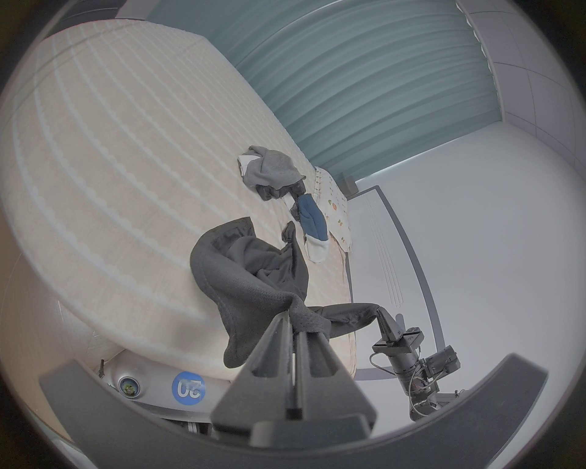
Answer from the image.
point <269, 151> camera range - 522 millimeters
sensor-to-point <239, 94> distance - 687 millimeters
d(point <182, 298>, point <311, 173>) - 1163 millimeters
